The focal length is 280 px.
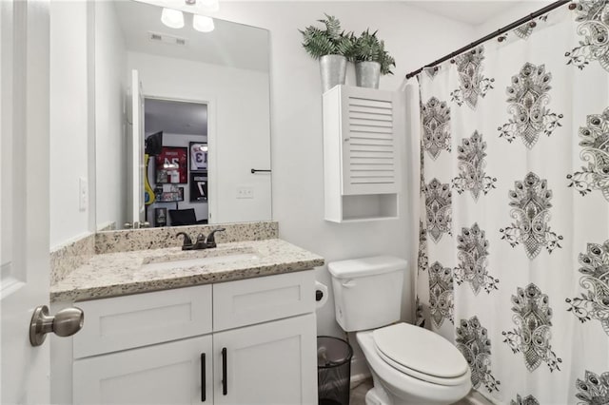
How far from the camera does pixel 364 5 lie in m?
1.79

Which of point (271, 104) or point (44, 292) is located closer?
point (44, 292)

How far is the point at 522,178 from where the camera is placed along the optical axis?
1276 mm

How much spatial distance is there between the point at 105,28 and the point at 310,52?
1007 mm

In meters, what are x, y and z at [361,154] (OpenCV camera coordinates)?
(0.32, -0.27, 1.59)

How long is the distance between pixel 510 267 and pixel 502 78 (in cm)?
90

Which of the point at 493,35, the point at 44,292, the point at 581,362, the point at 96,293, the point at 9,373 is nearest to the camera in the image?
the point at 9,373

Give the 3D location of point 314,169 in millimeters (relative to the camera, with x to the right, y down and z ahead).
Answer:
(59, -193, 1650)

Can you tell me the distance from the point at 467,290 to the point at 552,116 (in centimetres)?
92

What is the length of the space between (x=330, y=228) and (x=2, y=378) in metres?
1.44

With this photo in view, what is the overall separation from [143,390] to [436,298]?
5.09 ft

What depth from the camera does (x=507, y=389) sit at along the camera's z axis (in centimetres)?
136

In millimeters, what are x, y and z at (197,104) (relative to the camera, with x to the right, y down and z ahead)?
(-552, -508, 1452)

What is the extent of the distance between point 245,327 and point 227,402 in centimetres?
25

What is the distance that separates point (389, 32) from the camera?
187cm

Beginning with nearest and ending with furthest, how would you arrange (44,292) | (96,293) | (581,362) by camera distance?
(44,292)
(96,293)
(581,362)

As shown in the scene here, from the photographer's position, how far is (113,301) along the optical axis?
822 mm

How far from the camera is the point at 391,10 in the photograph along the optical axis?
187cm

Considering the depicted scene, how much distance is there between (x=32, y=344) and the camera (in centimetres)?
44

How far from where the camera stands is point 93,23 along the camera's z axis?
1213 mm

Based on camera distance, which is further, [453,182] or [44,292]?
[453,182]

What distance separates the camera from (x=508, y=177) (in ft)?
4.36

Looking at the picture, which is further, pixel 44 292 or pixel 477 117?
pixel 477 117
